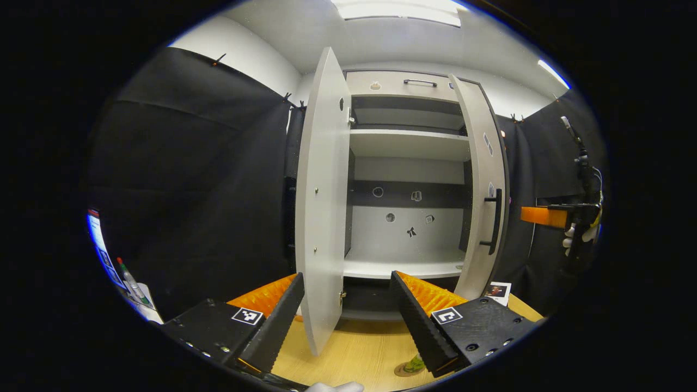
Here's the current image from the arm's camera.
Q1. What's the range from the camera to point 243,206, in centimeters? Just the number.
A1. 80.7

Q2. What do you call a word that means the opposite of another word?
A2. A word that means the opposite of another is called an antonym.

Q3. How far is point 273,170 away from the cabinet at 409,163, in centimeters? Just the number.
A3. 79.1

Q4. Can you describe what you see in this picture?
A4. A wide-angle view shows a light-coloured cabinet with its doors open and mostly empty shelves, with two black-and-orange gripper fingers in front and black curtains on either side.

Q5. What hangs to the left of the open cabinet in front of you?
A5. A black curtain

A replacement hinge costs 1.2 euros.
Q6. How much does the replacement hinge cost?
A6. 1.2 euros

